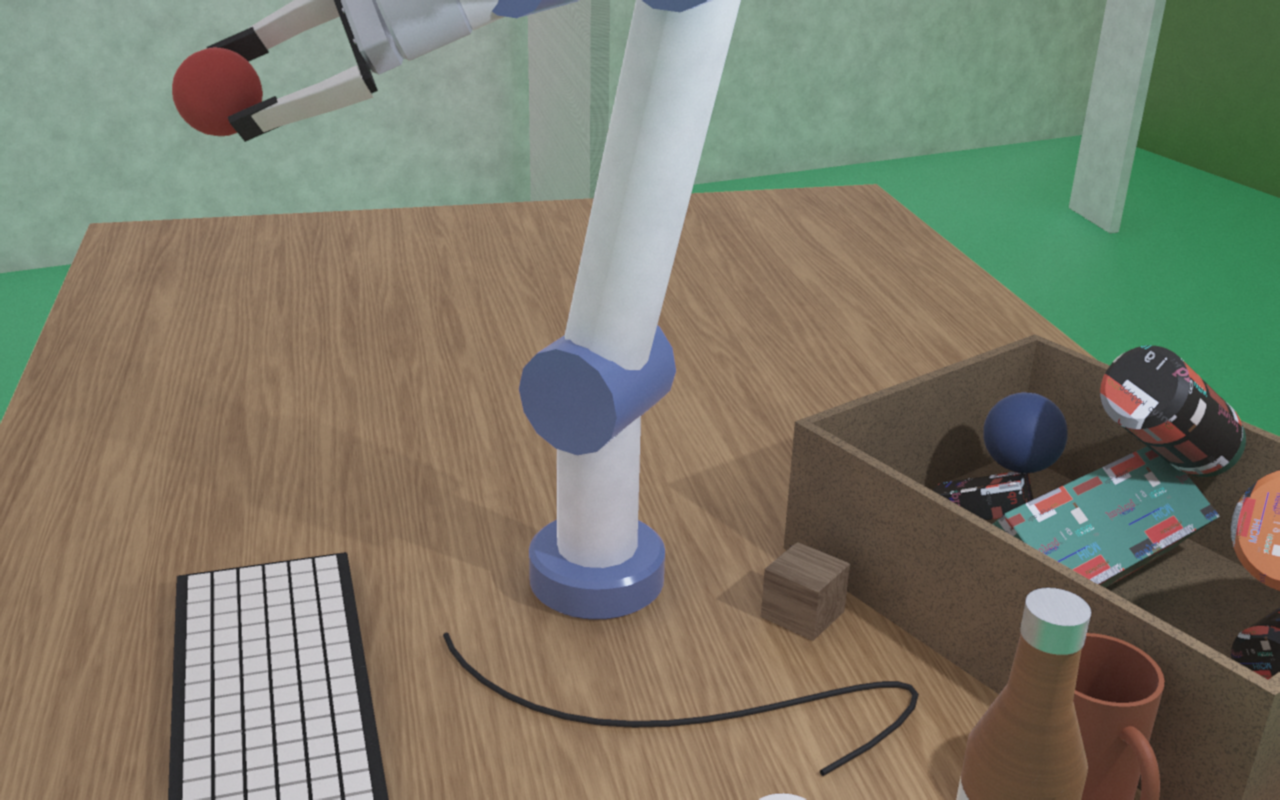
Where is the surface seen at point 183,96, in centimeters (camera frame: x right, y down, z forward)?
(-34.9, -23.2, 97.9)

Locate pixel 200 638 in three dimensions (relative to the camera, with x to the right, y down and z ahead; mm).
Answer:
(-315, 171, 917)

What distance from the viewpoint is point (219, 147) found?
3.320 metres

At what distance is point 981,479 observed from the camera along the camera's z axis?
106.7cm

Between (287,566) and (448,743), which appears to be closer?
(448,743)

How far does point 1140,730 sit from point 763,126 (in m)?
3.427

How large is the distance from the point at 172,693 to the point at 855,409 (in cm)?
55.5

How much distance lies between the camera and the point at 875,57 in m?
4.088

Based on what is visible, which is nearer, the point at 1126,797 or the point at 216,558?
the point at 1126,797

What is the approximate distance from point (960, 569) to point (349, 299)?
86.7 centimetres

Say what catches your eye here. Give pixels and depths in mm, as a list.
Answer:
- box [989, 493]: 1005 mm

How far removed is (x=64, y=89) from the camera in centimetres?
310.3

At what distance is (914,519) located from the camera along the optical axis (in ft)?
3.060

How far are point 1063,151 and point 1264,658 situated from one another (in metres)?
3.824

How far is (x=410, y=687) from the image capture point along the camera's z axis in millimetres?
901

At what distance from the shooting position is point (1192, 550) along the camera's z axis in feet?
3.525

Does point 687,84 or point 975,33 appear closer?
point 687,84

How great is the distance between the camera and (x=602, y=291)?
0.866 metres
